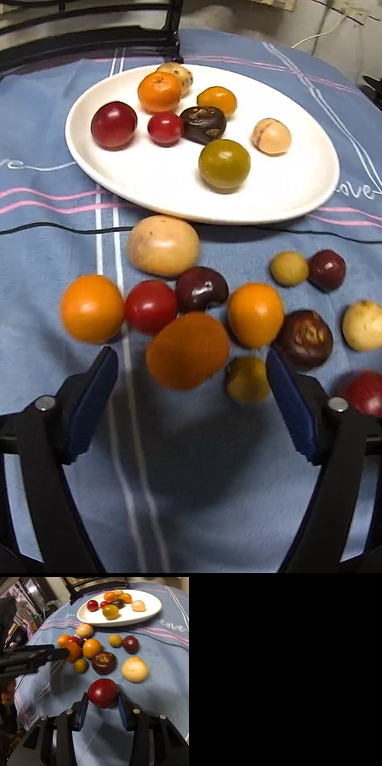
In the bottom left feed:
Operator: Would you mind estimating how wide the red apple seen at (102, 692) is?
Options: 3.8cm | 1.8cm
Robot: 3.8cm
Operator: How far is the red apple seen at (102, 692) from where the picture was taken?
Options: 6.9cm | 9.9cm | 4.8cm
Robot: 9.9cm
